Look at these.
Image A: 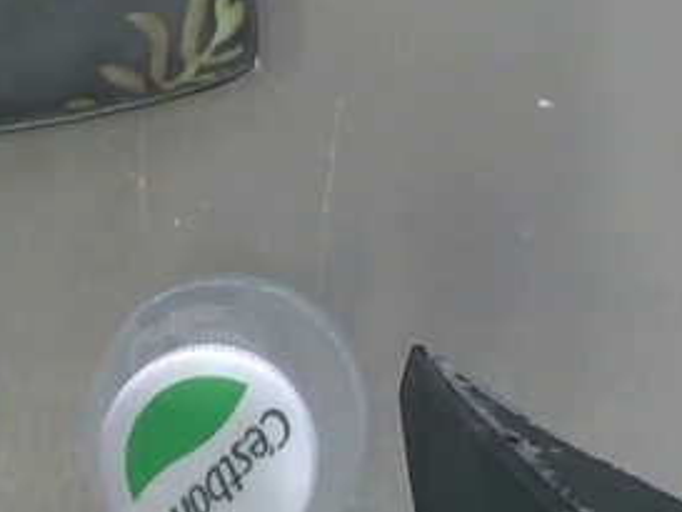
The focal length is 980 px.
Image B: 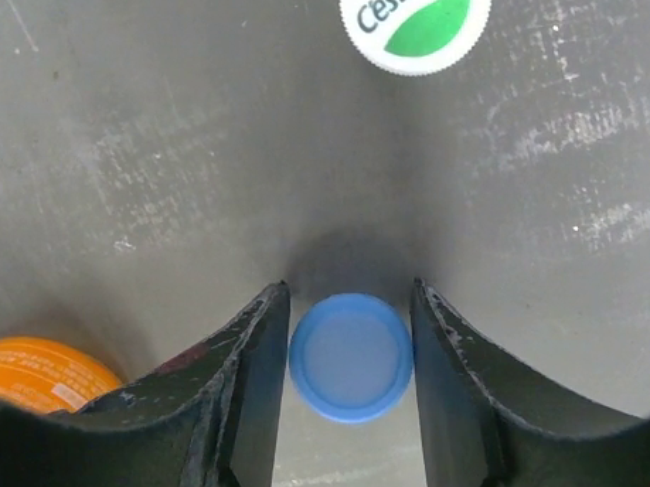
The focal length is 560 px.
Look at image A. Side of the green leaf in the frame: left.
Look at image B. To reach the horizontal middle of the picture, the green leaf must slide left.
